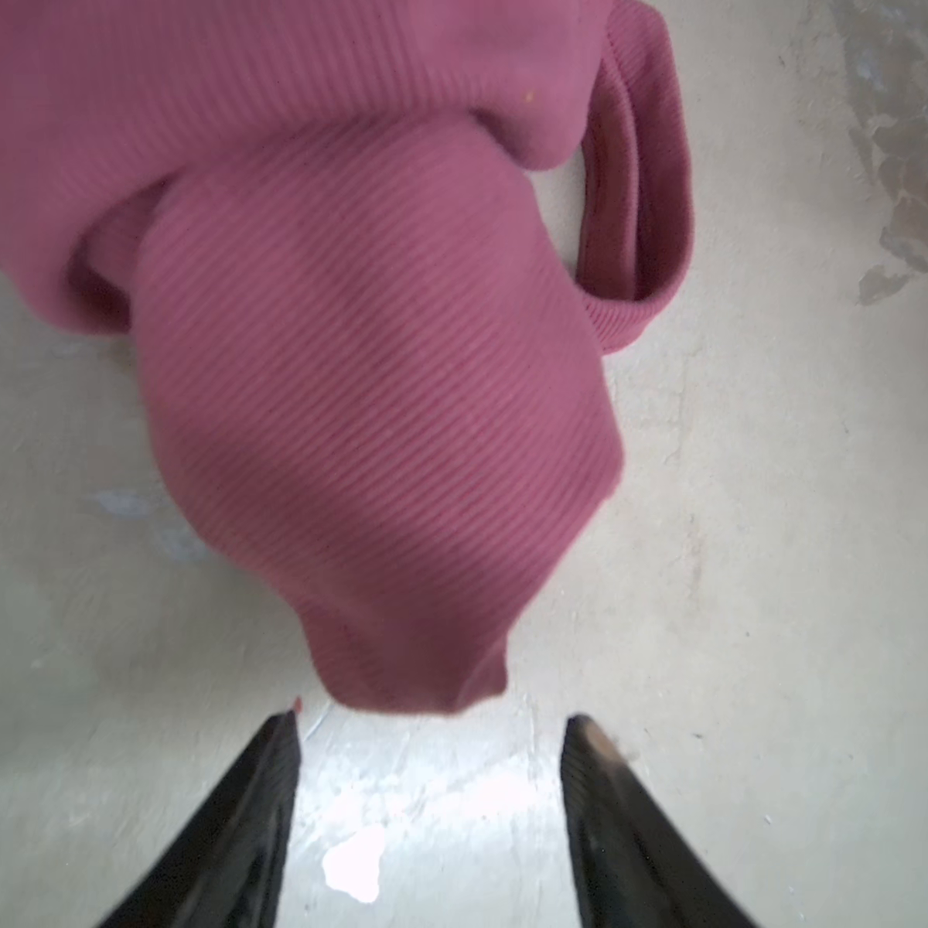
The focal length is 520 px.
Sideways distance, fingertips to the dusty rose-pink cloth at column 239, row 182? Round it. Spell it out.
left: one inch
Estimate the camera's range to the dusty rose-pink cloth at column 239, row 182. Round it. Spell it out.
three inches
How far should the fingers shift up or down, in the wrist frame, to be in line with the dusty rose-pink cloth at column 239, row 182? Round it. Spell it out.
up: three inches
